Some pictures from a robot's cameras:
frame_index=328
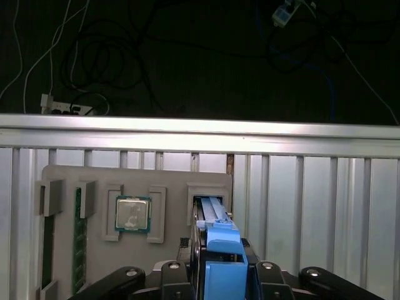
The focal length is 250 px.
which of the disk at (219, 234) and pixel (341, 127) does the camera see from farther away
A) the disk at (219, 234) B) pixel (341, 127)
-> B
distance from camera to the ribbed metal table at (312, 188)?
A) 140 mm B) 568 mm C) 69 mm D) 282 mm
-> D
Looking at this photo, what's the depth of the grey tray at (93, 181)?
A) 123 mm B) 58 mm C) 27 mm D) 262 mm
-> D
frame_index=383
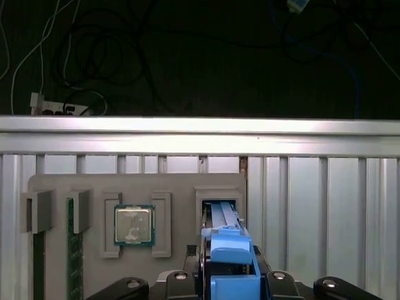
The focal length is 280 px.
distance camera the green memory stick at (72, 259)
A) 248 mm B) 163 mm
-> A
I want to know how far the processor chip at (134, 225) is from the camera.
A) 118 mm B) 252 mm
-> B
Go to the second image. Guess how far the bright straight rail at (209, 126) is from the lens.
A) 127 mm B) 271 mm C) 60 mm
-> B
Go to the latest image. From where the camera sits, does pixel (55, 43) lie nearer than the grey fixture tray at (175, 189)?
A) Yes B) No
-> B
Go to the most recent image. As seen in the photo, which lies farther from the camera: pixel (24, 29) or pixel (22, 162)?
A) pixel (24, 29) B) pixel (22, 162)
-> A
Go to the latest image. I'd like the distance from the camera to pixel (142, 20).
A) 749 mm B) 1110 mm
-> B
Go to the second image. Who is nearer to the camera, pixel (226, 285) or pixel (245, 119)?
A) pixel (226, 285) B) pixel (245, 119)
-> A
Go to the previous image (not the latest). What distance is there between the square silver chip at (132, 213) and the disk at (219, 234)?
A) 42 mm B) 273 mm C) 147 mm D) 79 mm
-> C
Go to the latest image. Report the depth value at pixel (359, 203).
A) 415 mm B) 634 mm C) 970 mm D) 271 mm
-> D
